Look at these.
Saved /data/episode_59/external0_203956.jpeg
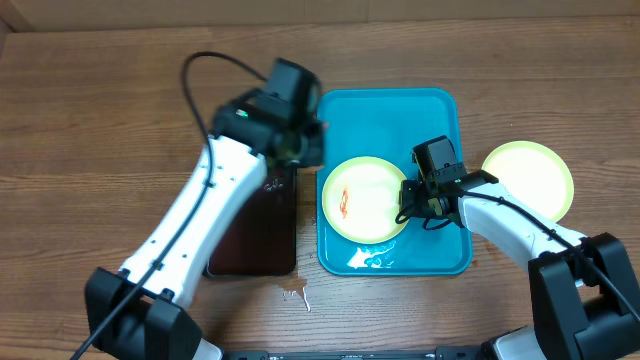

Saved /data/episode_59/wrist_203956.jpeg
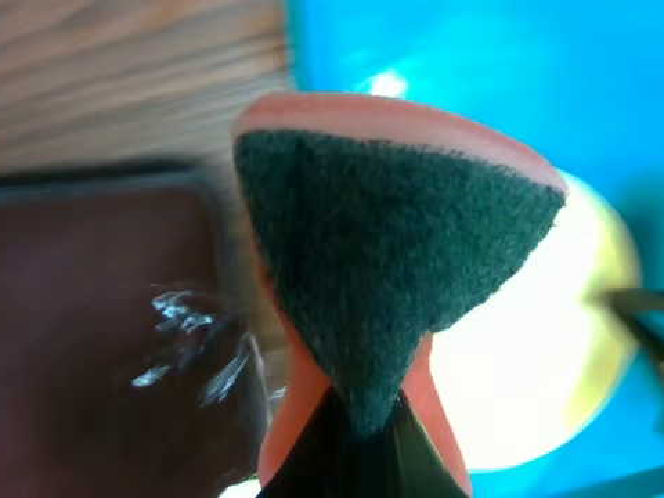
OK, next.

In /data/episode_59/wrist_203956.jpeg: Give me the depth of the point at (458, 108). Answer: 267 millimeters
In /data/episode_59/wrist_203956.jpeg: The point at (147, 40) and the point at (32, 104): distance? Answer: 67 millimeters
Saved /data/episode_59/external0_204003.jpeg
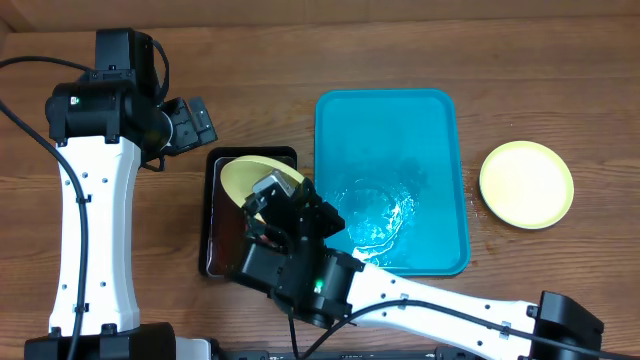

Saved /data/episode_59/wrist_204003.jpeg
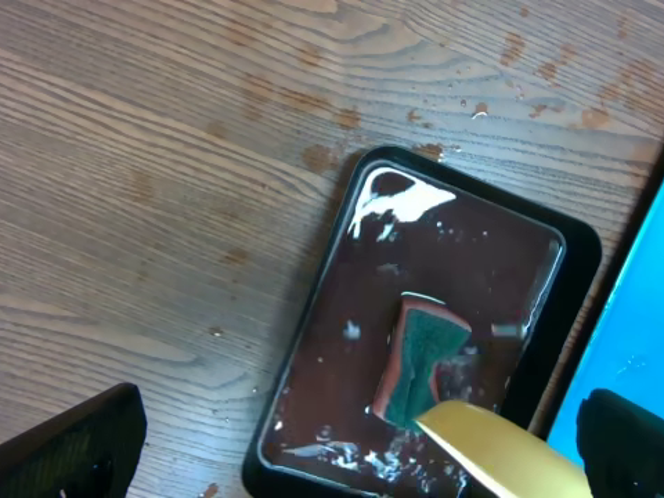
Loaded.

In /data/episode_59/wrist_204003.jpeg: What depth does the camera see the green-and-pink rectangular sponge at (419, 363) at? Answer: 327 millimeters
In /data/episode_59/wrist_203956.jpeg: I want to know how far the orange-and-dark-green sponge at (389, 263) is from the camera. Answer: 71 millimeters
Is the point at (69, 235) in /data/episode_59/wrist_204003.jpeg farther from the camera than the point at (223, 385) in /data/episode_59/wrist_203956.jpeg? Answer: yes
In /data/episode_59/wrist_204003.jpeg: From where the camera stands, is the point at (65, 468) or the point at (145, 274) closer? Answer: the point at (65, 468)
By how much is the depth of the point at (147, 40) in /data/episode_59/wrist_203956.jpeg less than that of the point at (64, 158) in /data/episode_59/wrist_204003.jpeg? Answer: 91 millimeters
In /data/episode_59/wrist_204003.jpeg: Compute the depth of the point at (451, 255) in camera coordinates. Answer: 340 millimeters
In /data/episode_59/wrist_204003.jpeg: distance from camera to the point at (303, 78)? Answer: 329 millimeters
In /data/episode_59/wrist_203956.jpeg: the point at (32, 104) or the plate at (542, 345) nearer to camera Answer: the point at (32, 104)
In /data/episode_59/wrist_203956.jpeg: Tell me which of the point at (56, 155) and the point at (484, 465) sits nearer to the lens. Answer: the point at (56, 155)
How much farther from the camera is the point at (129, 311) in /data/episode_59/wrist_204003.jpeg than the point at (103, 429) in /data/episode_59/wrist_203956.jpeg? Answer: 90 millimeters
